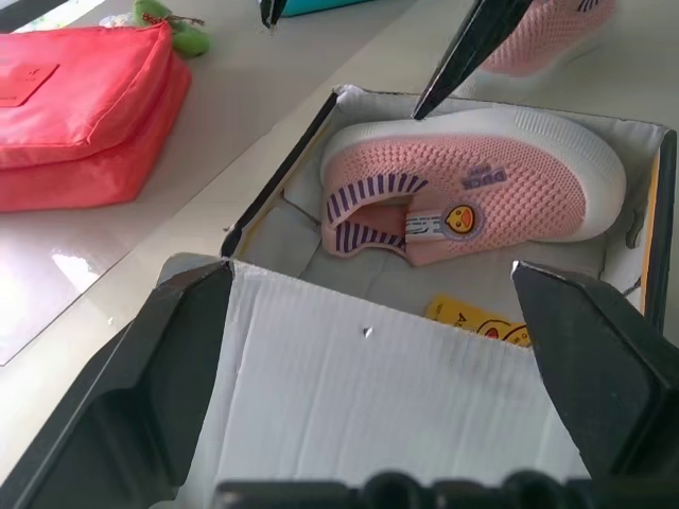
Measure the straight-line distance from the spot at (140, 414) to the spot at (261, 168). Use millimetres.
About 262 millimetres.

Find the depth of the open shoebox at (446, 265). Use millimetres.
Roughly 232 millimetres.

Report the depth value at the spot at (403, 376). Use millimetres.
It's roughly 147 millimetres from the lens.

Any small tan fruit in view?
no

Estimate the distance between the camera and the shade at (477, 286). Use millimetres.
I can't find the shade in this picture.

